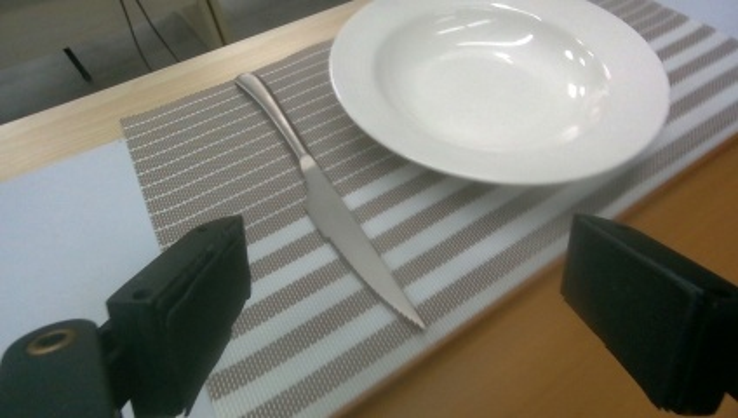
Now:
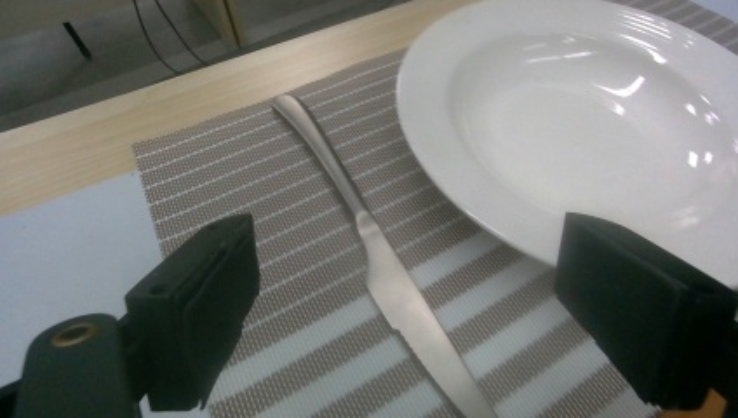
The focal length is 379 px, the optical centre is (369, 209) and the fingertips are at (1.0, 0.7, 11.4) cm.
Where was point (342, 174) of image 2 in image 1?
[291, 131]
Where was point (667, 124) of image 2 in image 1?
[552, 67]
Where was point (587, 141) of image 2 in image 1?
[488, 88]
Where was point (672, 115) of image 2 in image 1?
[556, 60]
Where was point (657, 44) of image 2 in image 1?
[539, 5]
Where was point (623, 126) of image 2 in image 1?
[518, 73]
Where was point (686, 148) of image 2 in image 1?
[567, 84]
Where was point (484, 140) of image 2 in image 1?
[407, 95]
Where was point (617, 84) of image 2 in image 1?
[511, 42]
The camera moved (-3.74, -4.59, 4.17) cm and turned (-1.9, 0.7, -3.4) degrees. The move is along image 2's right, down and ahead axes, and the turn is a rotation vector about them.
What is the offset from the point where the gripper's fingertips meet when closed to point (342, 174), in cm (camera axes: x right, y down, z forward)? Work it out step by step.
Match in image 1: (291, 131)
Lens distortion: small
With the camera's turn undone = (291, 131) rotated by (1.9, -0.7, 3.4) degrees = (291, 113)
Disparity in y = 113 - 174 = -61 px
Pixels from centre = 113 - 209 = -96 px
Depth = (focal length * move down - pixels from centre * move ahead) / disparity = (379 * (-4.59) - (-96) * 4.17) / (-61) = (-1739.61 - (-400.32)) / (-61) = -1339.29 / (-61) = 22.0 cm
Right of the camera = (x - centre x) * depth / focal length = (342 - 369) * 22.0 / 379 = -1.6 cm
Down from the camera = (y - centre y) * depth / focal length = (174 - 209) * 22.0 / 379 = -2.0 cm
Offset = (right, down, depth) - fingertips = (-1.6, -2.0, 22.0) - (1.0, 0.7, 11.4) = (-2.6, -2.7, 10.6) cm
Is that point where the fingertips would close? no
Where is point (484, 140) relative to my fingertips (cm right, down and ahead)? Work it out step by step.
Match in image 1: (407, 95)
Lens distortion: small
With the camera's turn undone = (407, 95) rotated by (1.9, -0.7, 3.4) degrees = (410, 84)
Disparity in x = 410 - 484 = -74 px
Pixels from centre = 410 - 369 = 41 px
Depth = (focal length * move right - pixels from centre * move ahead) / disparity = (379 * (-3.74) - 41 * 4.17) / (-74) = (-1417.46 - 170.97) / (-74) = -1588.43 / (-74) = 21.5 cm
Right of the camera = (x - centre x) * depth / focal length = (484 - 369) * 21.5 / 379 = 6.5 cm
Down from the camera = (y - centre y) * depth / focal length = (140 - 209) * 21.5 / 379 = -3.9 cm
Offset = (right, down, depth) - fingertips = (6.5, -3.9, 21.5) - (1.0, 0.7, 11.4) = (5.5, -4.6, 10.1) cm
Is that point where the fingertips would close? no
